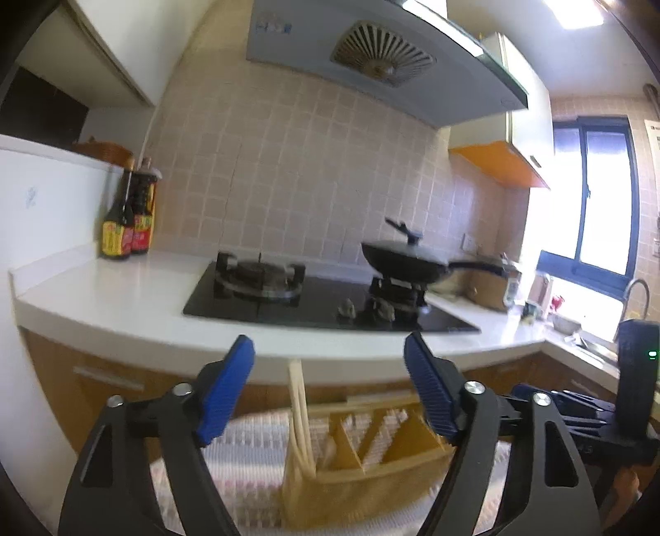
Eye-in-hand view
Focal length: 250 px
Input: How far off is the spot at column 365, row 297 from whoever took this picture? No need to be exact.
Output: Approximately 29 in.
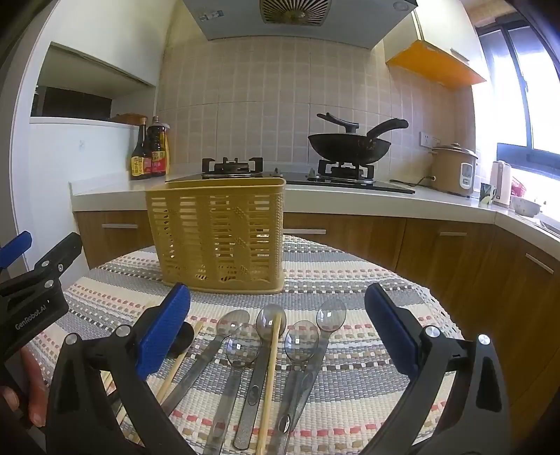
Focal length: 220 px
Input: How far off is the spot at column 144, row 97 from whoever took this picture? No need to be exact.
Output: Approximately 33 in.
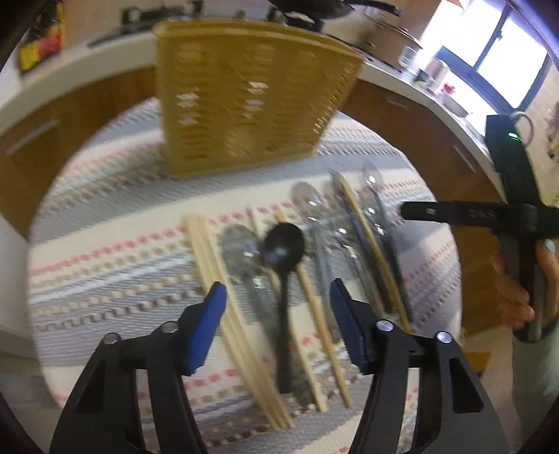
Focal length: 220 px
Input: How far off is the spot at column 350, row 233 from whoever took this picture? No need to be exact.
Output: Approximately 10 in.
